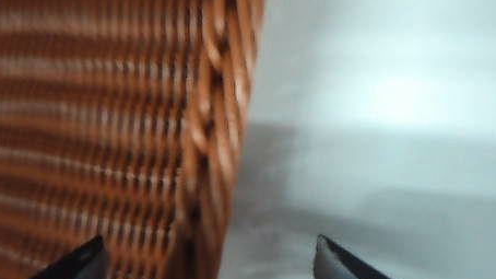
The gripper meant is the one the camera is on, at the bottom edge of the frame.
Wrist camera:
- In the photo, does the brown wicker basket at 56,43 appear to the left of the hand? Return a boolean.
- True
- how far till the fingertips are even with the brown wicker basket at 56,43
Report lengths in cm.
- 11.7 cm.
